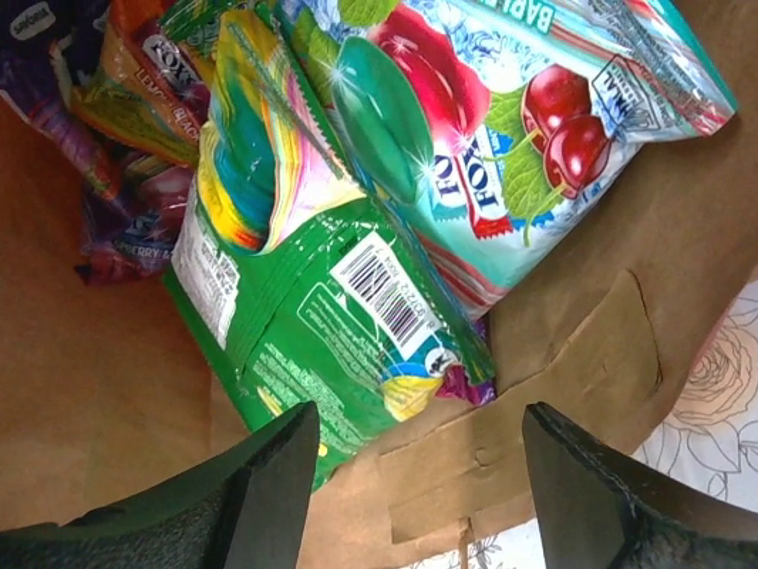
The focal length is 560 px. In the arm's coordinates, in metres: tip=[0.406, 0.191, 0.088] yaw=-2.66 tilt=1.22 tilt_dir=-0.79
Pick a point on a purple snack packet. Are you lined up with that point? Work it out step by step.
Purple snack packet: at (457, 387)
Going straight down, the gripper lands at: (553, 437)
Offset right in the picture ≈ -0.033 m
Offset up in the picture ≈ 0.021 m
Picture right, in the arm's axes = (cos(yaw), sin(yaw)) = (cos(-2.66), sin(-2.66)) = (-0.886, -0.463)
Picture up, in the arm's axes = (-sin(yaw), cos(yaw)) = (0.463, -0.886)
Move = offset right × picture right + offset up × picture up = -0.033 × (-0.886, -0.463) + 0.021 × (0.463, -0.886) = (0.039, -0.003) m
Goal = tip + move = (0.406, 0.191) + (0.039, -0.003) = (0.445, 0.188) m
Distance to move = √(0.039² + (-0.003)²) = 0.039 m
Lined up (within 0.02 m)? 0.039 ≥ 0.02, so no
